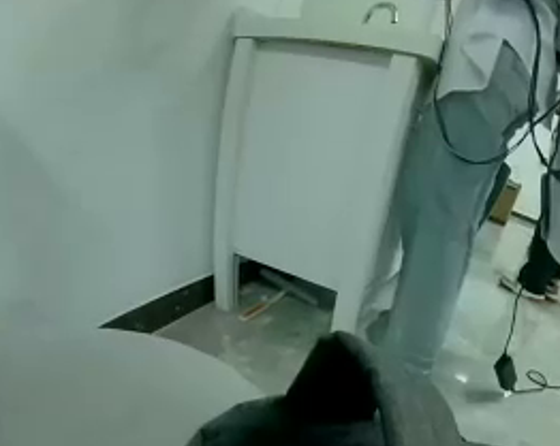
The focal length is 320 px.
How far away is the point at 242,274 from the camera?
1234 mm

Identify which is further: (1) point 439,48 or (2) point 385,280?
(2) point 385,280

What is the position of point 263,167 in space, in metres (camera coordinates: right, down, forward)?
(-0.042, -0.140, 0.894)

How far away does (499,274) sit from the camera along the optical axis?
1664mm

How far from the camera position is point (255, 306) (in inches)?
43.59

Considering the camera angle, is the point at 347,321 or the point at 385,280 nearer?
the point at 347,321

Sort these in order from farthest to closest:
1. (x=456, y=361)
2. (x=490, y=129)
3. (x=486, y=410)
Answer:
(x=456, y=361) → (x=486, y=410) → (x=490, y=129)

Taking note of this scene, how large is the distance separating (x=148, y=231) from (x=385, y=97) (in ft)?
2.07

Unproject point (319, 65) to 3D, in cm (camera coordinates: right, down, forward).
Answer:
(6.8, -35.8, 75.8)

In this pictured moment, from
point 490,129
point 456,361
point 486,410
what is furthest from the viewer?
point 456,361

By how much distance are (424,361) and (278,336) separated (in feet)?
1.44

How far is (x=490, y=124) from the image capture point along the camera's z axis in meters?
0.56

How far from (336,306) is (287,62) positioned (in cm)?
60.6

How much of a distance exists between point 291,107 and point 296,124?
4.2cm

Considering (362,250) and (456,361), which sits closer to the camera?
(362,250)

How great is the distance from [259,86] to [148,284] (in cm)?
56.7

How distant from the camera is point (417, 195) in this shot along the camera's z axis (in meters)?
0.70

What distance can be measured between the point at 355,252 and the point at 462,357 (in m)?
0.56

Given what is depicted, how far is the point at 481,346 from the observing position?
0.94 m

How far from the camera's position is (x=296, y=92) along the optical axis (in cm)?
80.4

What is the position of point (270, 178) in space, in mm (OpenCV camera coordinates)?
(-25, -113, 888)

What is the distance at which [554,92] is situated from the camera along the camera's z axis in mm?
518

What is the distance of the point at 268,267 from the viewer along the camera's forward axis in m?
1.27
